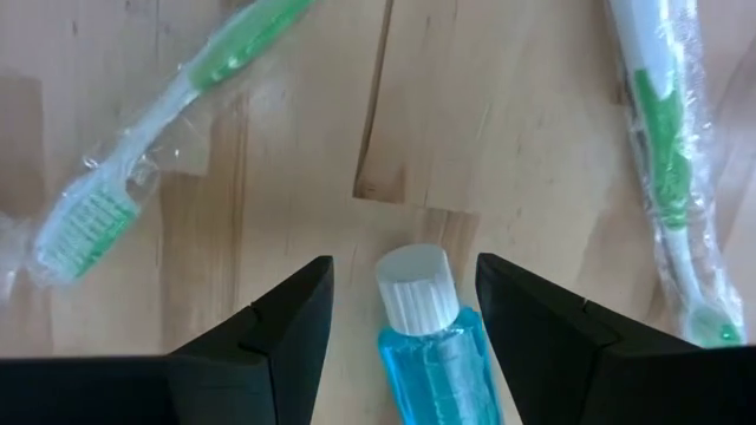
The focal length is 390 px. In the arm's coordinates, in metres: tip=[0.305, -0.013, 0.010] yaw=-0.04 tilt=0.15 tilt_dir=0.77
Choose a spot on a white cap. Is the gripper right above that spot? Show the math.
White cap: pixel (415, 287)
Where the gripper would land: (402, 254)
Offset right in the picture ≈ 0.002 m
Offset up in the picture ≈ -0.008 m
Picture right, in the arm's axes = (cos(yaw), sin(yaw)) = (cos(-0.04), sin(-0.04)) = (0.999, -0.040)
Picture up, in the arm's axes = (-sin(yaw), cos(yaw)) = (0.040, 0.999)
Move = offset right × picture right + offset up × picture up = 0.002 × (0.999, -0.040) + (-0.008) × (0.040, 0.999) = (0.002, -0.008) m
Target = tip + move = (0.305, -0.013) + (0.002, -0.008) = (0.307, -0.021) m
Distance to move = √(0.002² + (-0.008)²) = 0.008 m
Lined up (within 0.02 m)? 0.008 < 0.02, so yes
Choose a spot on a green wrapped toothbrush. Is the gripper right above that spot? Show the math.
Green wrapped toothbrush: pixel (142, 141)
Where the gripper would land: (402, 254)
Offset right in the picture ≈ -0.076 m
Offset up in the picture ≈ 0.037 m
Picture right, in the arm's axes = (cos(yaw), sin(yaw)) = (cos(-0.04), sin(-0.04)) = (0.999, -0.040)
Picture up, in the arm's axes = (-sin(yaw), cos(yaw)) = (0.040, 0.999)
Move = offset right × picture right + offset up × picture up = -0.076 × (0.999, -0.040) + 0.037 × (0.040, 0.999) = (-0.074, 0.040) m
Target = tip + move = (0.305, -0.013) + (-0.074, 0.040) = (0.231, 0.027) m
Distance to move = √((-0.074)² + 0.040²) = 0.084 m
Lined up (within 0.02 m)? 0.084 ≥ 0.02, so no
